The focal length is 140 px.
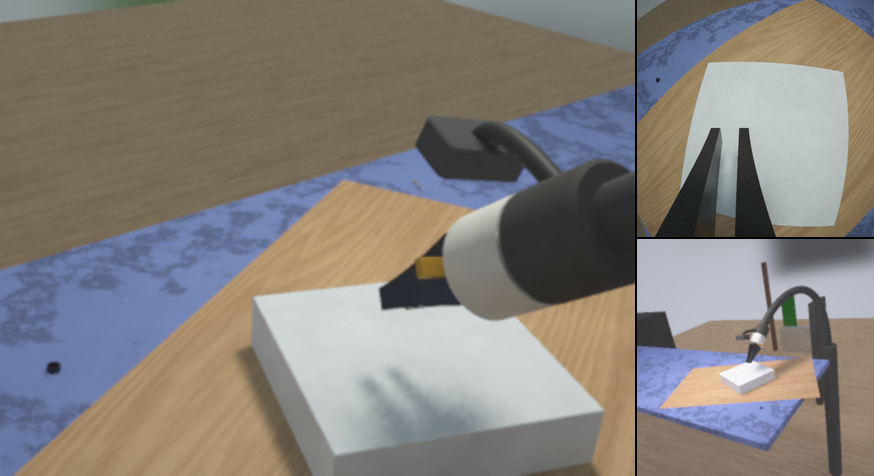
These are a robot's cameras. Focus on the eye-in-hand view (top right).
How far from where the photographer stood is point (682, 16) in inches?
72.77

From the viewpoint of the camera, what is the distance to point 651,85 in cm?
25.3

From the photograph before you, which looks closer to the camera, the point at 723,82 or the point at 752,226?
the point at 752,226

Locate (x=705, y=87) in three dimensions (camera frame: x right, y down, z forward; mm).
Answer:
(-67, -42, 176)

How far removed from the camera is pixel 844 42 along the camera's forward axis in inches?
8.87

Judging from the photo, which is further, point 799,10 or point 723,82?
point 799,10

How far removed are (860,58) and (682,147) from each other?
0.375 metres

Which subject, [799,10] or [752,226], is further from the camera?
[799,10]

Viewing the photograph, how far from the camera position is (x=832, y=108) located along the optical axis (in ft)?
0.490

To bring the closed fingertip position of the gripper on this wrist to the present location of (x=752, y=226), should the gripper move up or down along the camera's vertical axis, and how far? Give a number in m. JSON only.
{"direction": "down", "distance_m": 0.024}

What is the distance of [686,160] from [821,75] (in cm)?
20.0

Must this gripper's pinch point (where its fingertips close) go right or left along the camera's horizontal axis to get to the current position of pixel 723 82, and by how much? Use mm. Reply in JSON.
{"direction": "left", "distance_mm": 22}

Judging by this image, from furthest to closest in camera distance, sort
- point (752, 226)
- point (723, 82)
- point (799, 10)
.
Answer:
point (799, 10)
point (723, 82)
point (752, 226)

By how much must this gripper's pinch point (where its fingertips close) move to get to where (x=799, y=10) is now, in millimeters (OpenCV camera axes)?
(132, -279, 160)

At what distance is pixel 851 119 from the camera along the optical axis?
18.6cm

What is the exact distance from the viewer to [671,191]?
0.611 feet

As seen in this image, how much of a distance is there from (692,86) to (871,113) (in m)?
0.321

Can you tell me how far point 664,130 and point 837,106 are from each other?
27.5cm

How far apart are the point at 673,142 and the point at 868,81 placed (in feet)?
1.219

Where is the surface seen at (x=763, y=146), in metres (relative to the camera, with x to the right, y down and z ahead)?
(0.008, 0.030, 0.148)

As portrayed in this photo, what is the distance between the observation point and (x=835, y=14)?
0.829 ft

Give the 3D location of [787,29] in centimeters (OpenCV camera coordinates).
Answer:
(7.0, -18.4, 24.6)

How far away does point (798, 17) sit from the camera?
25.5cm

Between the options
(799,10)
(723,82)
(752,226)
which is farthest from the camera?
(799,10)

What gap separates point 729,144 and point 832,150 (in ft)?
0.378

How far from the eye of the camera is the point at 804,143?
5.64 inches
